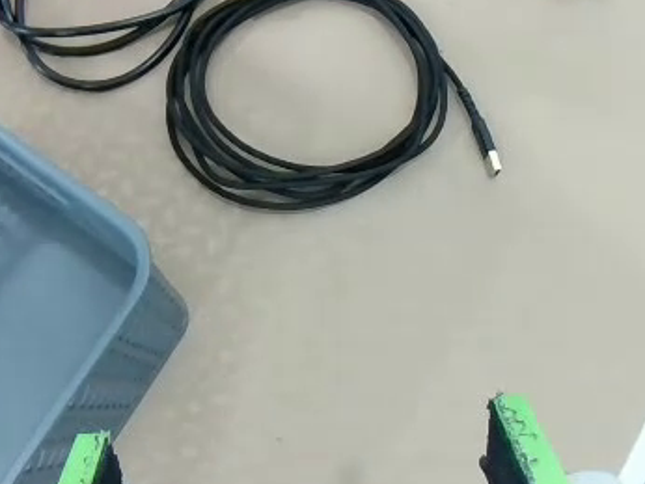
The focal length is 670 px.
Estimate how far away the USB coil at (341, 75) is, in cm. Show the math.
True size ≈ 17.2 cm
Edge pixels: (166, 108), (443, 57)
Size in the image = √((443 − 166)² + (108 − 57)²) = 282 px
Distance = focal length × true size / size in the image = 670 × 17.2 / 282 = 40.9 cm
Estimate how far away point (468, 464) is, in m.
0.35
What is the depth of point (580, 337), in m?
0.36
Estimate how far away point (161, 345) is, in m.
0.34
